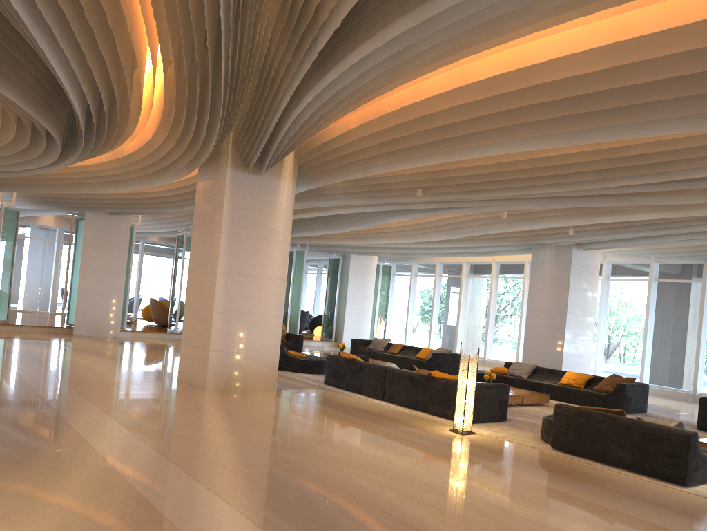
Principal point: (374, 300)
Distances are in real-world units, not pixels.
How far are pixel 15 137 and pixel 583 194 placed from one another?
969cm

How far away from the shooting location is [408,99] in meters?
7.11

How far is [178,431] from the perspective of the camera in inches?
262

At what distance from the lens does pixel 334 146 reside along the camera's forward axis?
9026 mm

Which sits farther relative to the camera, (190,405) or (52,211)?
(52,211)

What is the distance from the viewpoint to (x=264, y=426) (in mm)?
7372

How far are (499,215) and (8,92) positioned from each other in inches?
358

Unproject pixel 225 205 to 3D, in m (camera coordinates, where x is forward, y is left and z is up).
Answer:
(9.67, 2.36, 1.50)

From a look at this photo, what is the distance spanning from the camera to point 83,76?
6510 millimetres

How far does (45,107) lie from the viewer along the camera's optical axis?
305 inches

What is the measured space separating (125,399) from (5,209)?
11212 millimetres

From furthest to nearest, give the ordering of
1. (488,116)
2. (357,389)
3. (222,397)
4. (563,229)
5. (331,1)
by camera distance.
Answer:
(563,229) > (357,389) > (222,397) > (488,116) > (331,1)

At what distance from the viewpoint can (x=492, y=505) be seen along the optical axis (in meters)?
5.07

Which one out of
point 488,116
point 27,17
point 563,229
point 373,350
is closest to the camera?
point 27,17

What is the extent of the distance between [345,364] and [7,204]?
1142 centimetres

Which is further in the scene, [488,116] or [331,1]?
[488,116]

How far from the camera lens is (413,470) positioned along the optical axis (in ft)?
19.6

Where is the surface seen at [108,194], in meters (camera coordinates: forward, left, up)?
(15.93, 6.94, 2.76)

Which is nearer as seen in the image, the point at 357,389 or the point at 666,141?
the point at 666,141

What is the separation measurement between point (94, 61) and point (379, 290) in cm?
1838

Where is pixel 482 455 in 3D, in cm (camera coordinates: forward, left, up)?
(689, -122, -174)

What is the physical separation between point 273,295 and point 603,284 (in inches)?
422

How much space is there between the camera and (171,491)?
4.66m
